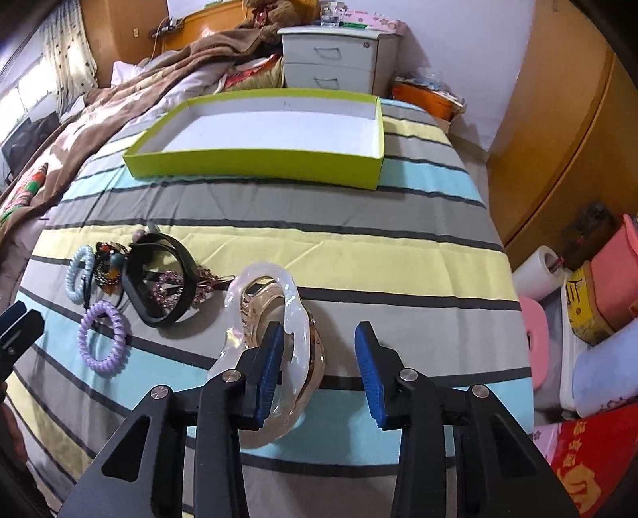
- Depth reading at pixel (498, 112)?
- ~80.7 centimetres.
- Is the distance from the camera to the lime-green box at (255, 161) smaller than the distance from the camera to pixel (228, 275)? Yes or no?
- No.
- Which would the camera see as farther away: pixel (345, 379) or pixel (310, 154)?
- Pixel (310, 154).
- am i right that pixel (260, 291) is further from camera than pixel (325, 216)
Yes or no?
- No.
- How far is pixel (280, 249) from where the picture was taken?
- ~16.4 centimetres.
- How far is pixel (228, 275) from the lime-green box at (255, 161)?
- ~9.6 centimetres.
